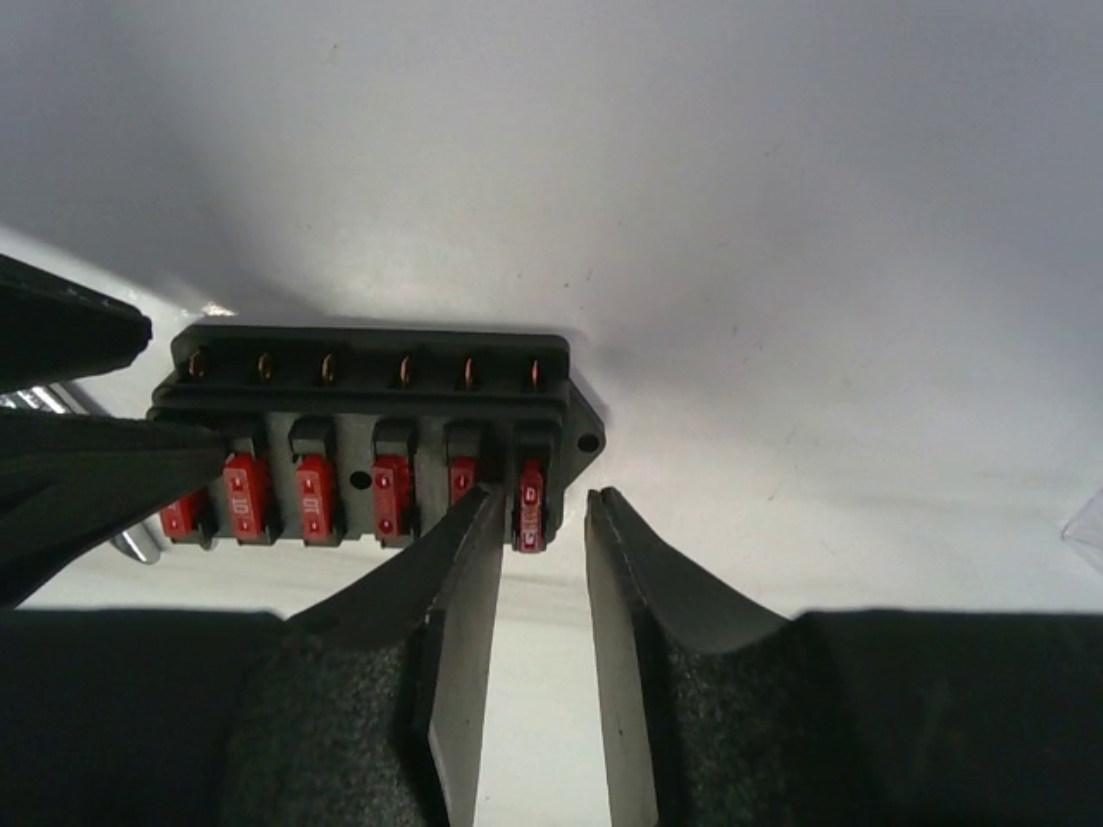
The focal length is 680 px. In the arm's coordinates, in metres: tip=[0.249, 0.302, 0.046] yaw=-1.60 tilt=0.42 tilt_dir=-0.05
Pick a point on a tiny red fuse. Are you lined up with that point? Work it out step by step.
Tiny red fuse: pixel (529, 491)
Where the gripper would land: (530, 499)
Offset right in the image ≈ 0.000 m
Offset up in the image ≈ 0.002 m
Image right, in the arm's axes = (cos(yaw), sin(yaw)) = (cos(-1.60), sin(-1.60)) = (-0.029, -1.000)
Image up, in the arm's axes = (-sin(yaw), cos(yaw)) = (1.000, -0.029)
Move = offset right × image right + offset up × image up = 0.000 × (-0.029, -1.000) + 0.002 × (1.000, -0.029) = (0.002, 0.000) m
Target = tip + move = (0.249, 0.302) + (0.002, 0.000) = (0.251, 0.302) m
Distance to move = √(0.002² + 0.000²) = 0.002 m
Lined up (within 0.02 m)? 0.002 < 0.02, so yes
